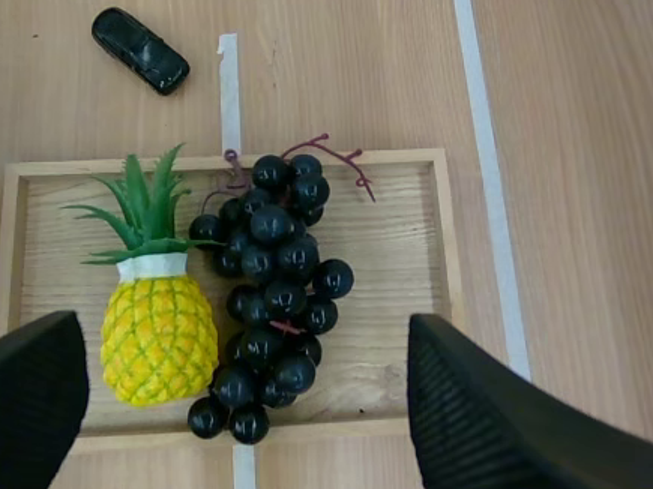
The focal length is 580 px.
[request] To slide the toy pineapple away from the centre of the photo, which side of it should you push on, left or right?
[reply] Right.
[request] Viewed in portrait after an anticlockwise quarter-turn, does the toy pineapple lie toward the bottom or top?
[reply] Bottom.
